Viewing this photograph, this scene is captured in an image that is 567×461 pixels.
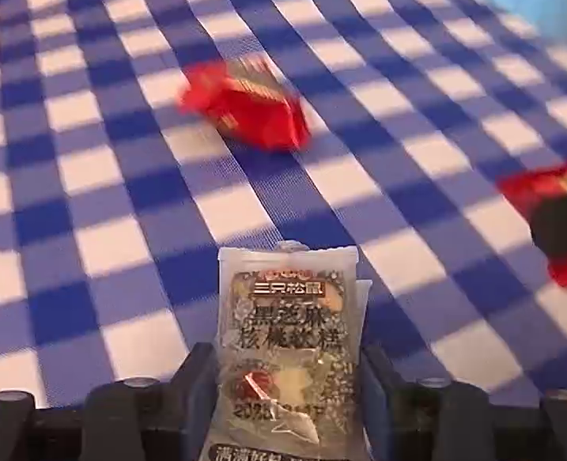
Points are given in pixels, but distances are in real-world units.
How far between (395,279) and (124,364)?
0.371 ft

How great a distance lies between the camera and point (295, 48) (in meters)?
0.368

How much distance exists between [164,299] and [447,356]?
112 mm

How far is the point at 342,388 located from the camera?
0.465 ft

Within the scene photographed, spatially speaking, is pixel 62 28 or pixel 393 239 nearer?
pixel 393 239

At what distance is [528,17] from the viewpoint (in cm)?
93.1

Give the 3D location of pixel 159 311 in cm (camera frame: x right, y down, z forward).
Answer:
(-4.8, 3.1, 22.5)

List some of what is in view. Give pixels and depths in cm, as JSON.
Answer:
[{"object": "checked tabletop", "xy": [116, 188], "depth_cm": 27.2}]

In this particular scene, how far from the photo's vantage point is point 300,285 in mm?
162

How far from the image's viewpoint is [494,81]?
35.6 centimetres

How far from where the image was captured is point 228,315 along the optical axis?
0.508 ft

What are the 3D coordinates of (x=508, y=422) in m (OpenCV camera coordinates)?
(0.037, 0.032, 0.089)

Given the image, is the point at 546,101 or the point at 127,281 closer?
the point at 127,281

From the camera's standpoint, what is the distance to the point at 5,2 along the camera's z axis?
41.1cm

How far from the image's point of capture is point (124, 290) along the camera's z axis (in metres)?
0.231

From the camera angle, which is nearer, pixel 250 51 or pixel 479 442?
pixel 479 442

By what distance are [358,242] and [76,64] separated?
216 millimetres

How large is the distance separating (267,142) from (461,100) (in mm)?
129
